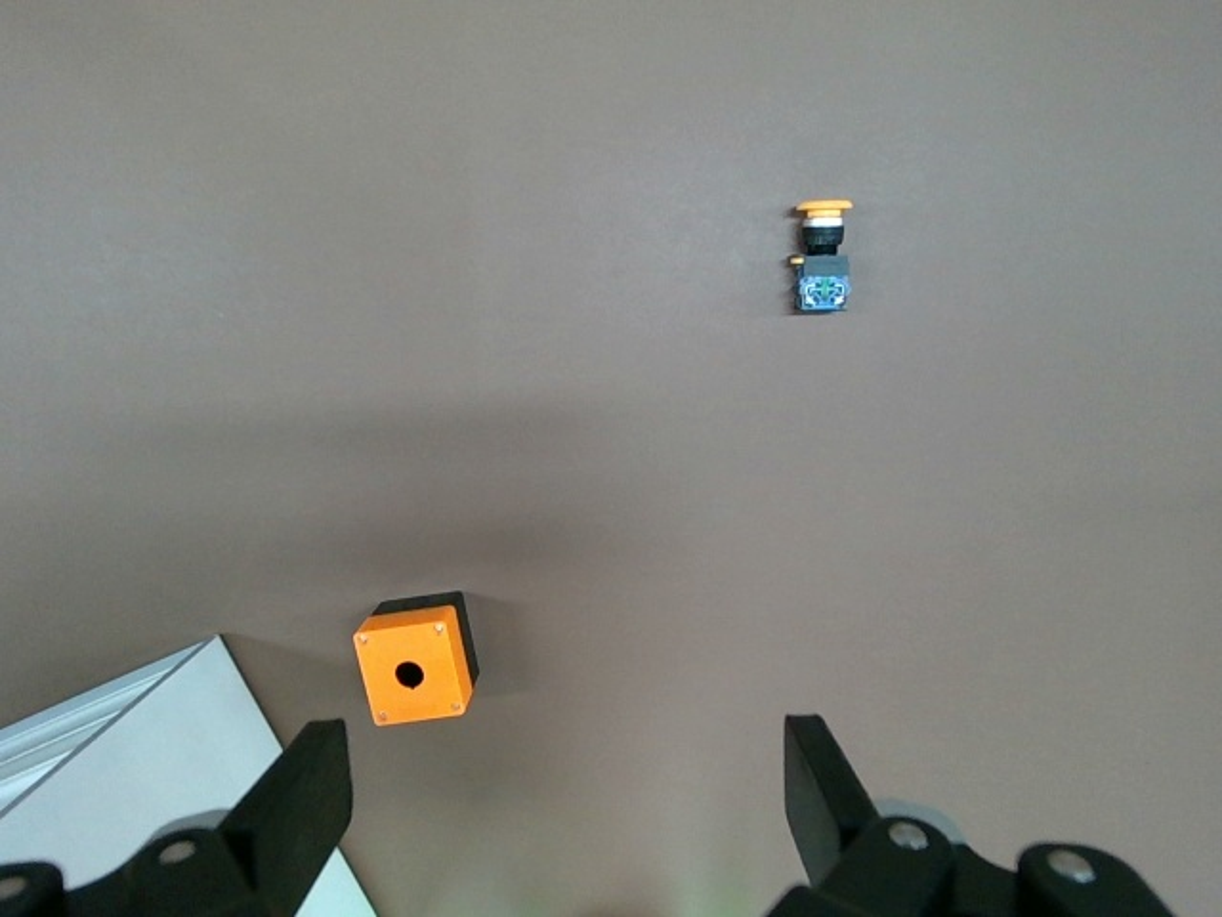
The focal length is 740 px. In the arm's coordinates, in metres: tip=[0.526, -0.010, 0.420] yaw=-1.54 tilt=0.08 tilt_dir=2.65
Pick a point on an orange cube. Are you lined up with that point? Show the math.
Orange cube: pixel (417, 665)
Going straight down, the gripper lands at: (617, 438)
Gap right in the picture ~ -0.156 m
Gap up in the picture ~ -0.169 m
Picture right, in the arm's axes = (cos(yaw), sin(yaw)) = (cos(-1.54), sin(-1.54)) = (0.031, -1.000)
Picture up, in the arm's axes = (-sin(yaw), cos(yaw)) = (1.000, 0.031)
Move = gap right * picture right + gap up * picture up = -0.156 * (0.031, -1.000) + (-0.169) * (1.000, 0.031) = (-0.174, 0.151) m
New position = tip + move = (0.526, -0.010) + (-0.174, 0.151) = (0.352, 0.141) m
Length of the move = sqrt((-0.174)**2 + 0.151**2) = 0.230 m
Lined up (within 0.02 m)? 0.230 >= 0.02, so no
